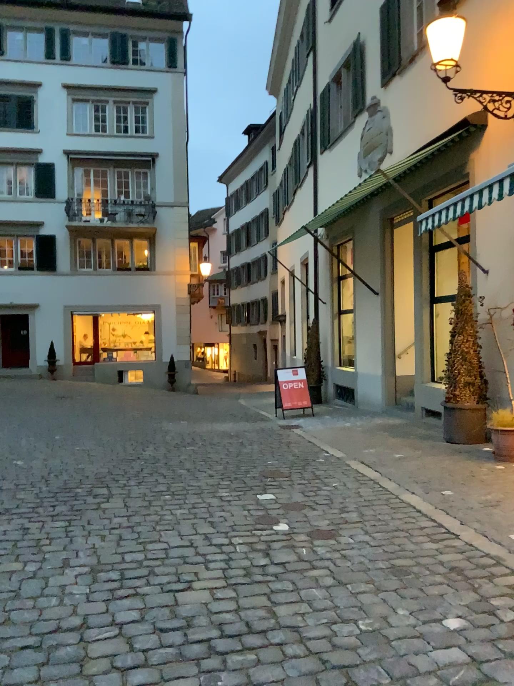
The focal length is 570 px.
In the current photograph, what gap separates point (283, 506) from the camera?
4.57 meters

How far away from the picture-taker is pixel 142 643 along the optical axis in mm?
2492

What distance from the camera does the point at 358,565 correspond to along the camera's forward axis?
3359mm

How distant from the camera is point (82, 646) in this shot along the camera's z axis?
8.08 feet

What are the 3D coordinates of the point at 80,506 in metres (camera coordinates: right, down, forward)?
(-1.38, 1.35, 4.47)

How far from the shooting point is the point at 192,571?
3.27 meters

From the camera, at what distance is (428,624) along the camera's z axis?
2664 millimetres

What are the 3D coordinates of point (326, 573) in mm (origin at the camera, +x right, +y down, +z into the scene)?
(404, 1359, 3244)

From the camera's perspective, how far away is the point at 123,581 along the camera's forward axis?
311cm

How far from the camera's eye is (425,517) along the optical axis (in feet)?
13.9

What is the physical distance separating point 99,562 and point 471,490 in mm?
3135

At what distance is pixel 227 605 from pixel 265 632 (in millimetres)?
310

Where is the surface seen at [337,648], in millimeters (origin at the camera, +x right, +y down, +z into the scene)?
(353, 1355, 2459)

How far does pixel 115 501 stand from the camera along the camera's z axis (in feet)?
15.2
